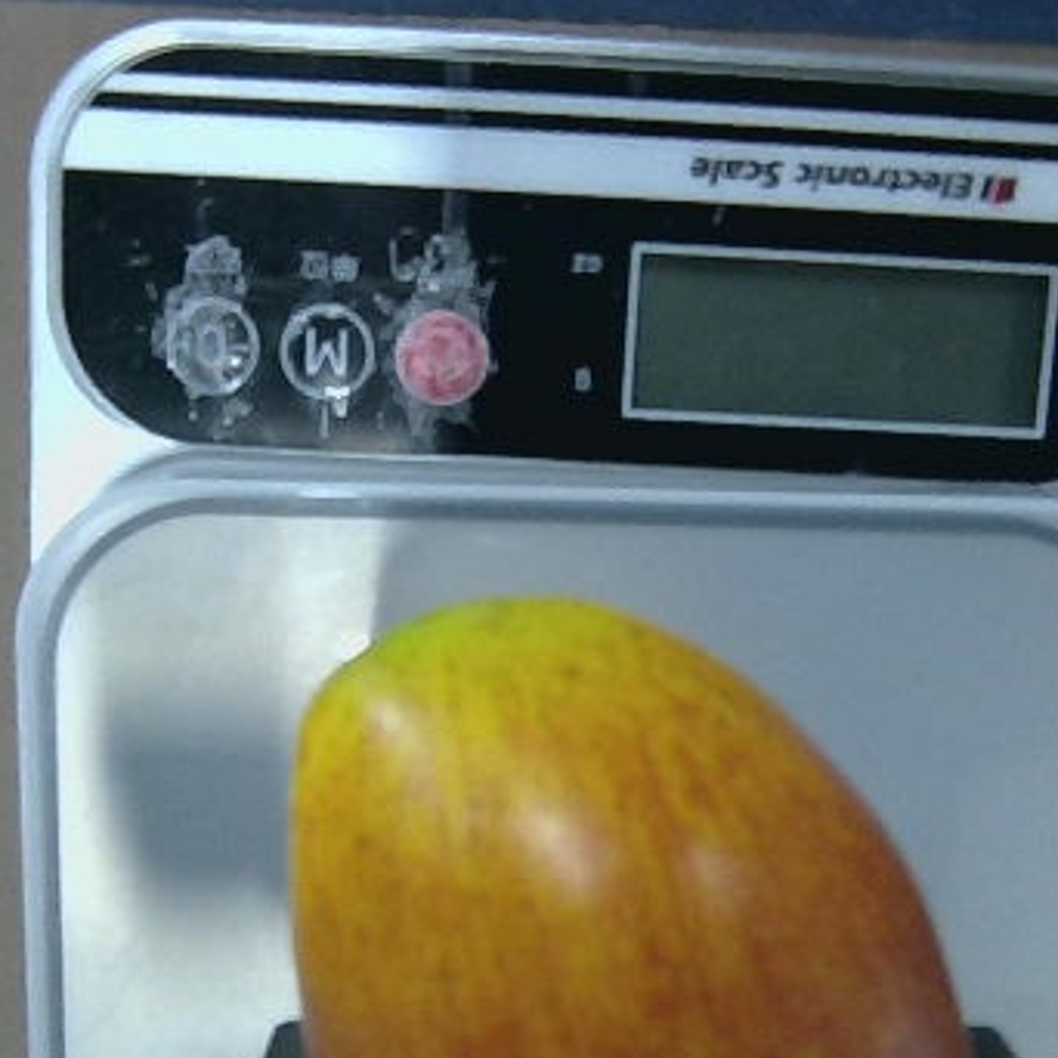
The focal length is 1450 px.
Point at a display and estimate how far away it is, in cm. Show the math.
Position in the image: (830, 338)
Edge pixels: (629, 331), (1053, 353)
Apparent span = sqrt((1053 - 629)^2 + (353 - 331)^2) = 425 px
Physical span: about 5.3 cm
Depth = focal length * physical span / apparent span = 1450 * 5.3 / 425 = 18.1 cm
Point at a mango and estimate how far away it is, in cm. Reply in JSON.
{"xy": [626, 972], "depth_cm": 11.6}
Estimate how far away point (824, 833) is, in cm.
12.6
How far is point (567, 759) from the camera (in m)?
0.122
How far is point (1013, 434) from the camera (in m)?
0.184
